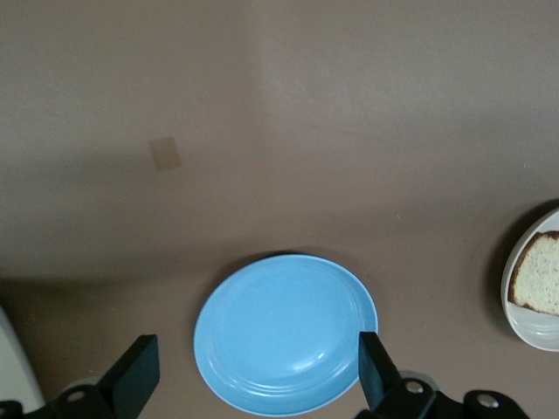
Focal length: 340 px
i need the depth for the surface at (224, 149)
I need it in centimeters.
32.3 cm.
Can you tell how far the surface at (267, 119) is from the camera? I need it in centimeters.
32.2 cm.
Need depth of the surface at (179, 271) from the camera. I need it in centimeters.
34.7 cm.
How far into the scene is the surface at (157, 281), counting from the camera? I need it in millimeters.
347 mm.
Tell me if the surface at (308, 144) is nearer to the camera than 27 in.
Yes.
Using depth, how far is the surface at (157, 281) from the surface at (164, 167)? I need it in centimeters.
11.8 cm.
